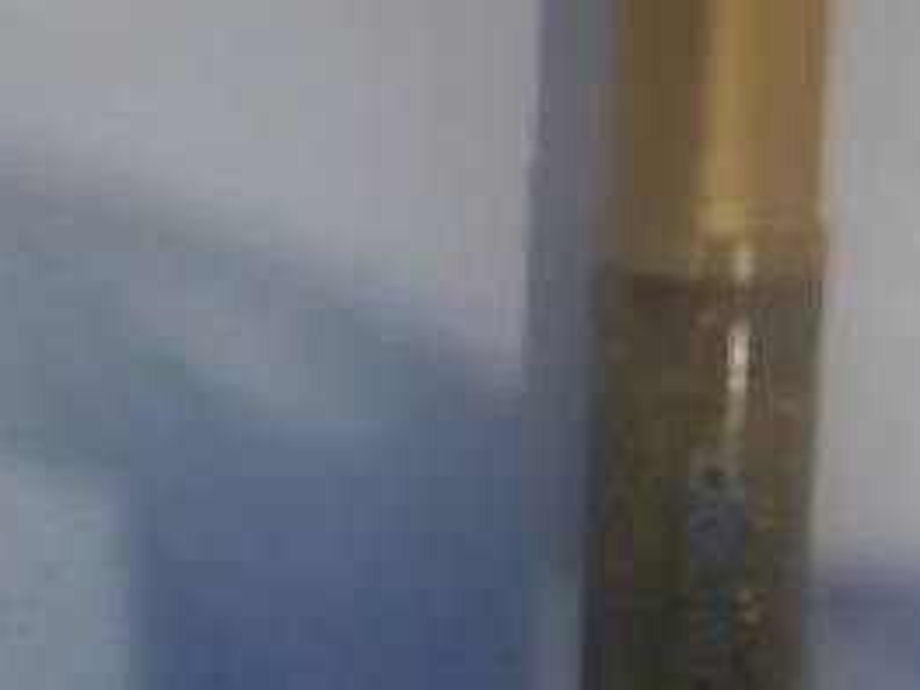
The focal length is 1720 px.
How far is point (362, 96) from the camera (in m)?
0.10
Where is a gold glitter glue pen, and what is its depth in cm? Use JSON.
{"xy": [711, 246], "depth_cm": 9.4}
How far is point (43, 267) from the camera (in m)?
0.10
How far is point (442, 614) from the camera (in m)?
0.11
